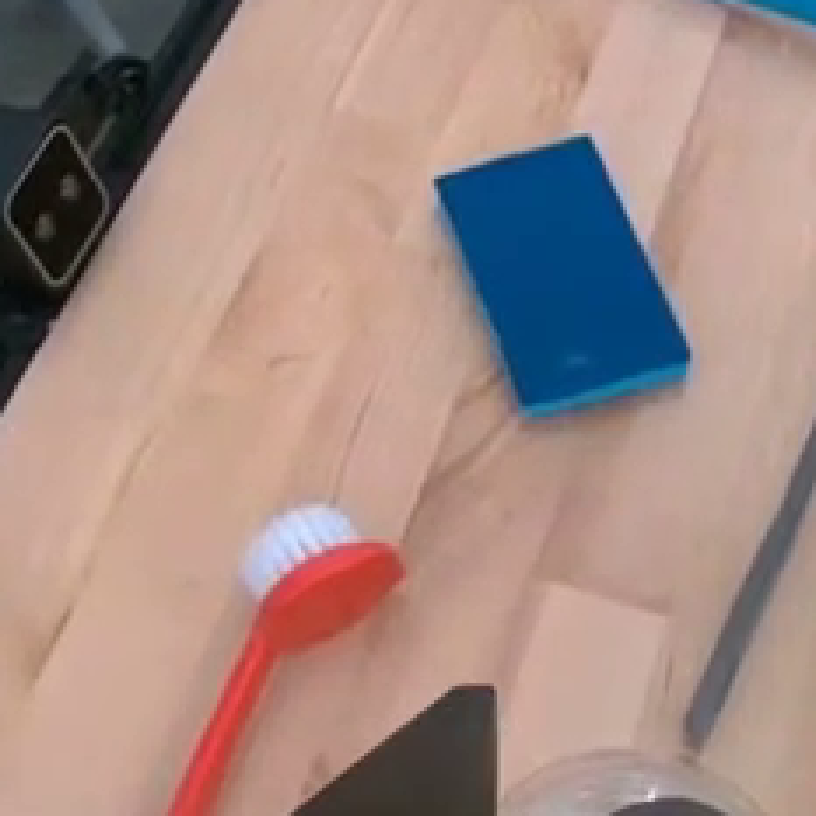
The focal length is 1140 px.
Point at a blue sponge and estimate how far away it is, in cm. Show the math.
Location: (593, 348)
Edges: (485, 307), (642, 247)
Span in the image = √((642 − 485)² + (307 − 247)²) = 168 px
Real span ≈ 6.3 cm
Depth = focal length × real span ÷ span in the image = 1140 × 6.3 ÷ 168 = 42.8 cm
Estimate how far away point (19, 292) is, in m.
0.400
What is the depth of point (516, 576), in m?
0.377
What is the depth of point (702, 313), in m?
0.421
